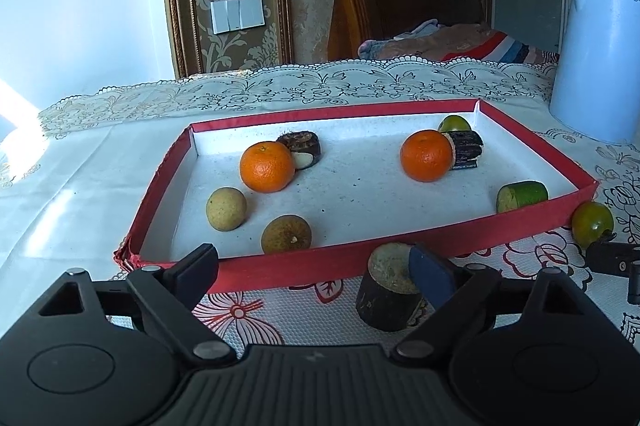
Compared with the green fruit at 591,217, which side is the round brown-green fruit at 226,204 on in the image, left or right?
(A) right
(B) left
(B) left

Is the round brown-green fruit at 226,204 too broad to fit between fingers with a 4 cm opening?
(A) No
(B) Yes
(A) No

